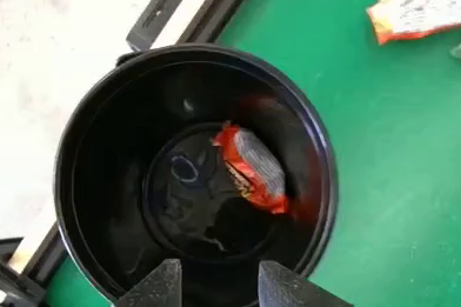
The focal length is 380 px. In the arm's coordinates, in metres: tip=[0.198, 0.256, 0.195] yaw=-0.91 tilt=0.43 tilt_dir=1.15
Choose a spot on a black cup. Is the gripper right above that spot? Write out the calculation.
Black cup: at (151, 205)
Where the gripper would land: (253, 241)
Gap right in the picture ≈ -0.082 m
Gap up in the picture ≈ 0.030 m
Picture right, in the arm's axes = (cos(yaw), sin(yaw)) = (cos(-0.91), sin(-0.91)) = (0.614, -0.790)
Picture up, in the arm's axes = (-sin(yaw), cos(yaw)) = (0.790, 0.614)
Move = gap right × picture right + gap up × picture up = -0.082 × (0.614, -0.790) + 0.030 × (0.790, 0.614) = (-0.027, 0.083) m
Goal = tip + move = (0.198, 0.256) + (-0.027, 0.083) = (0.171, 0.339) m
Distance to move = √((-0.027)² + 0.083²) = 0.087 m
Lined up (within 0.02 m)? 0.087 ≥ 0.02, so no
